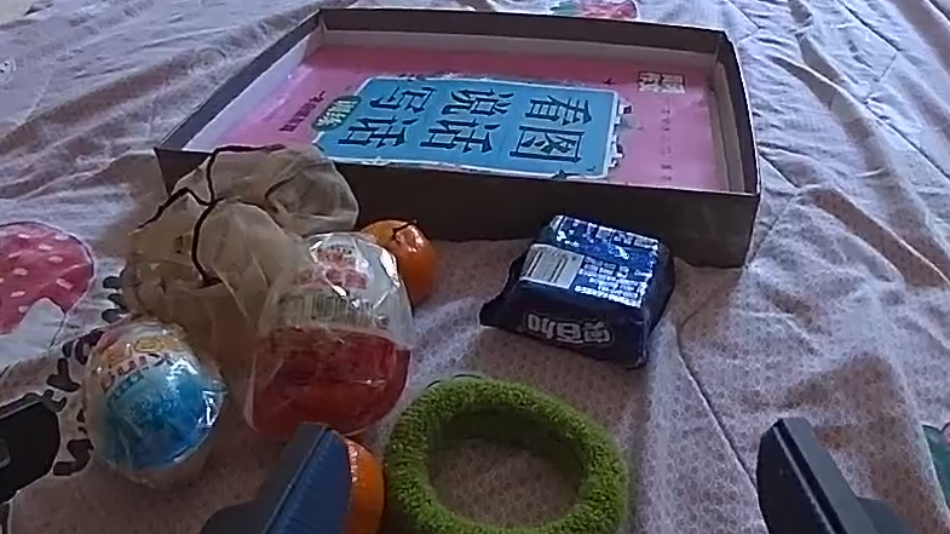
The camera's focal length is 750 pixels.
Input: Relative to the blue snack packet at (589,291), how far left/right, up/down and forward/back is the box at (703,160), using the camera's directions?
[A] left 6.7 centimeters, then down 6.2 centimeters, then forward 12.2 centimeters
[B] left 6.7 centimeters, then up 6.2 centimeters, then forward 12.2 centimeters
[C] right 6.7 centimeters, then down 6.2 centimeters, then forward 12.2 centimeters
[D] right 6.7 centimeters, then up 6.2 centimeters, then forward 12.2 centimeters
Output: [D]
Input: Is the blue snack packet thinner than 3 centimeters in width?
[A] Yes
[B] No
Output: [B]
